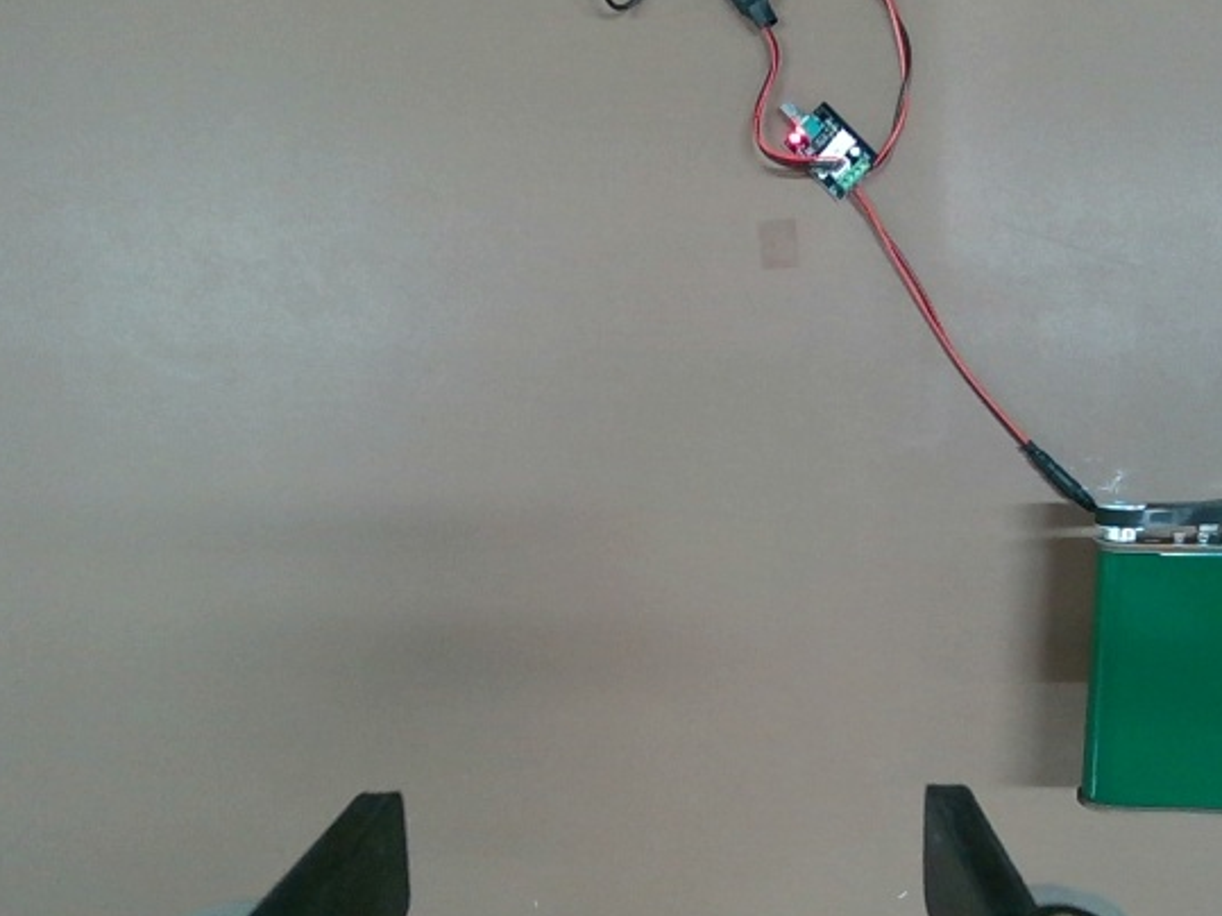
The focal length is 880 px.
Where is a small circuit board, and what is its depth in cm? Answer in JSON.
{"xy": [821, 132], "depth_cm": 52.9}
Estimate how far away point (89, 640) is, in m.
0.590
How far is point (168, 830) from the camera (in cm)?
60.4
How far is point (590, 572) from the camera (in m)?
0.573
